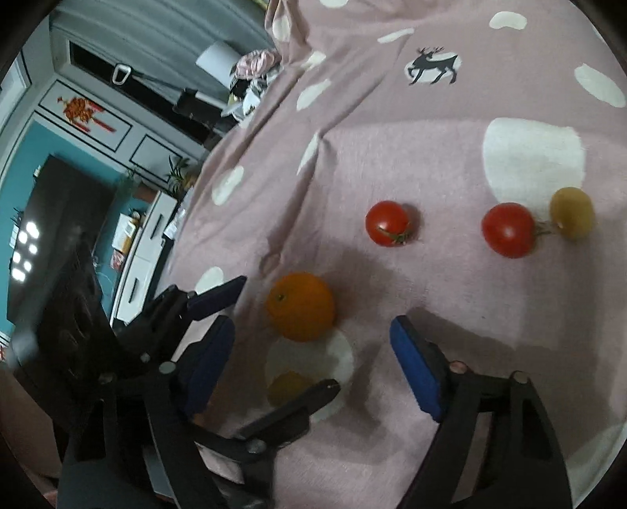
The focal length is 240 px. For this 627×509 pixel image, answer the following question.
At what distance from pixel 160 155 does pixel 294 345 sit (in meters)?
2.458

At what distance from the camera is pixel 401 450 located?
0.289ft

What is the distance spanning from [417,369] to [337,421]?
7.3 centimetres

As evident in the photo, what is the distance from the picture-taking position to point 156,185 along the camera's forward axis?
1843 millimetres

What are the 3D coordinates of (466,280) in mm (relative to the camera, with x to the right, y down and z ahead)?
(80, 13, 108)

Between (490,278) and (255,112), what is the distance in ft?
1.446

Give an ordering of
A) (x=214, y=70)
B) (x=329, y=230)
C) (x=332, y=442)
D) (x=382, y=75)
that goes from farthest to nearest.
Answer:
1. (x=214, y=70)
2. (x=382, y=75)
3. (x=329, y=230)
4. (x=332, y=442)

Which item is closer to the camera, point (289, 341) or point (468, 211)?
point (468, 211)

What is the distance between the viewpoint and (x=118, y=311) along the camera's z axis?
1.504 metres

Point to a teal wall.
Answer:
[31, 165]

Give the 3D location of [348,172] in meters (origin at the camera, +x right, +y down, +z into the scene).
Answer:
(0.026, -0.064, 0.175)

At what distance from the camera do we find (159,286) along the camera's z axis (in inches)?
69.46

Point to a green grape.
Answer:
(571, 211)

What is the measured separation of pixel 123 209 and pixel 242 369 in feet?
7.469

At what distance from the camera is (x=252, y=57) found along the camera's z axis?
502mm

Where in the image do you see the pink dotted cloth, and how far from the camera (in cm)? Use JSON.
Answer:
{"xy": [431, 297], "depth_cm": 11.8}

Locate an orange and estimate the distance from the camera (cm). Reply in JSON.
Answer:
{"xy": [300, 305], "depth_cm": 12.9}

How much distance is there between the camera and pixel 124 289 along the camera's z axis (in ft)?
5.078

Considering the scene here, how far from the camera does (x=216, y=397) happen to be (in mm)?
171

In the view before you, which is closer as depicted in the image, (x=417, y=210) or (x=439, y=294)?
(x=439, y=294)

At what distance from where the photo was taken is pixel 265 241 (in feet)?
0.577
